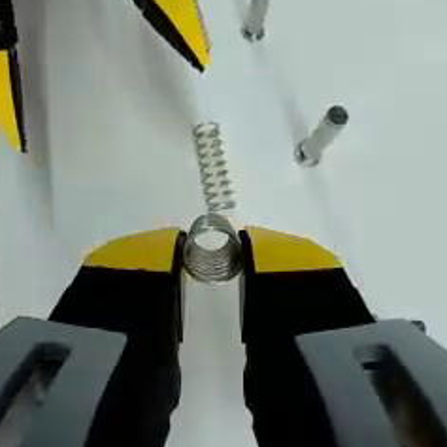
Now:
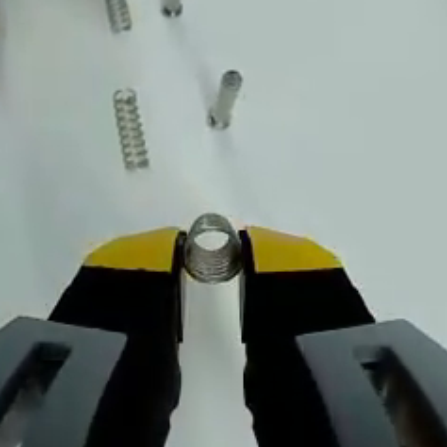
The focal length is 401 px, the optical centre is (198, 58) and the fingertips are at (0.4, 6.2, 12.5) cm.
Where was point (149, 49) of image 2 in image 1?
[230, 74]
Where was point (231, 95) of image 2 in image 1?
[331, 132]
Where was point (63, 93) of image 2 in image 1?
[133, 123]
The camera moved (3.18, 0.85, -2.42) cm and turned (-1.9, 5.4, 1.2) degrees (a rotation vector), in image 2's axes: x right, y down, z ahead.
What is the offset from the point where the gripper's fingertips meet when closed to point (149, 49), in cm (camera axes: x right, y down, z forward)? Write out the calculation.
In image 1: (230, 74)
Lens distortion: small
Corrected for the turn = (230, 74) rotated by (1.9, -5.4, -1.2) degrees = (192, 60)
Disparity in x = 192 − 149 = 43 px
Pixels from centre = 192 − 198 = -6 px
Depth = (focal length × move right − pixels from centre × move ahead) ÷ disparity = (401 × 3.18 − (-6) × (-2.42)) ÷ 43 = (1275.18 − 14.52) ÷ 43 = 1260.66 ÷ 43 = 29.3 cm
Right of the camera = (x − centre x) × depth ÷ focal length = (149 − 198) × 29.3 ÷ 401 = -3.6 cm
Down from the camera = (y − centre y) × depth ÷ focal length = (49 − 58) × 29.3 ÷ 401 = -0.7 cm
From the fingertips = (right, down, depth) − fingertips = (-3.6, -0.7, 29.3) − (0.4, 6.2, 12.5) = (-4.0, -6.9, 16.8) cm
Would closing now pinch that exact spot? no
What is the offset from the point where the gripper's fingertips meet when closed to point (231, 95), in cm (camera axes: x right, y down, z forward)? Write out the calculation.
In image 1: (331, 132)
Lens distortion: too large to triangulate
Depth ≈ 22.7 cm
Right of the camera = (x − centre x) × depth ÷ focal length = (231 − 198) × 22.7 ÷ 401 = 1.9 cm
Down from the camera = (y − centre y) × depth ÷ focal length = (95 − 58) × 22.7 ÷ 401 = 2.1 cm
From the fingertips = (right, down, depth) − fingertips = (1.9, 2.1, 22.7) − (0.4, 6.2, 12.5) = (1.5, -4.1, 10.2) cm
Would closing now pinch that exact spot? no
